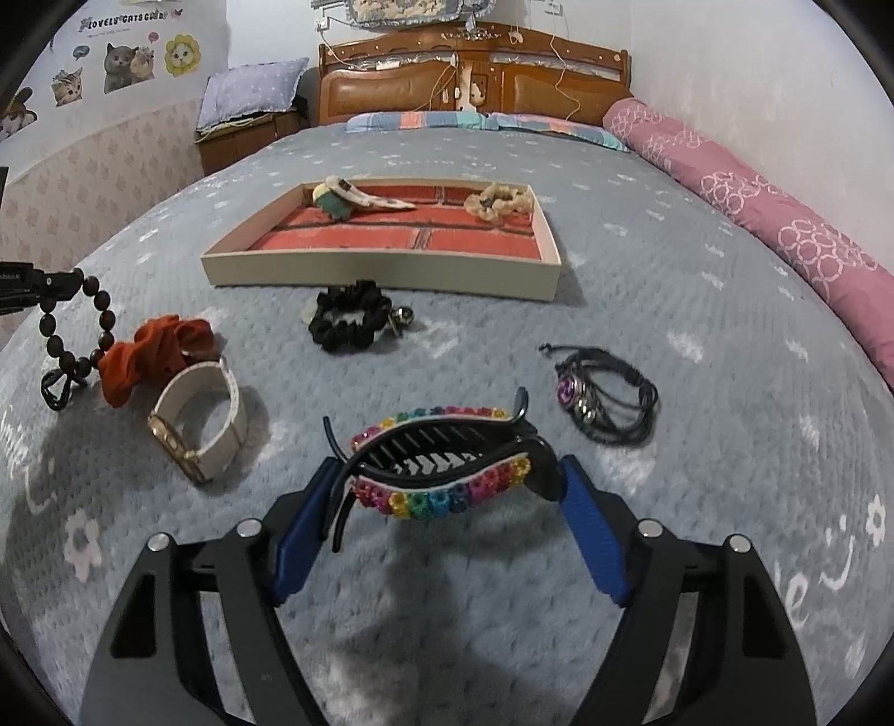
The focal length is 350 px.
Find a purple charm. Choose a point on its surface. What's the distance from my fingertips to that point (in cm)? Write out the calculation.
Where the fingertips would meet: pixel (451, 462), depth ≈ 12.9 cm
Purple charm: pixel (566, 384), depth ≈ 18.6 cm
Forward = object depth - fingertip depth = 18.6 - 12.9 = 5.7 cm
Right of the fingertips ≈ 6.5 cm
Down from the fingertips ≈ -2.7 cm
Straight-line distance = sqrt(forward^2 + right^2 + down^2) = sqrt(5.7^2 + 6.5^2 + (-2.7)^2) = 9.1 cm
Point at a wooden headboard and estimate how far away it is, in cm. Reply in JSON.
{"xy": [501, 84], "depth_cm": 135.7}
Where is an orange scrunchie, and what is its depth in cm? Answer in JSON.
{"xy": [153, 359], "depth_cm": 16.3}
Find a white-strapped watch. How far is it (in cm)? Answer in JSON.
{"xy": [203, 464], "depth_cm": 13.6}
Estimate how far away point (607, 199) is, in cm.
50.3
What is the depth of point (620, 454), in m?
0.162
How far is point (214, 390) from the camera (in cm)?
18.9
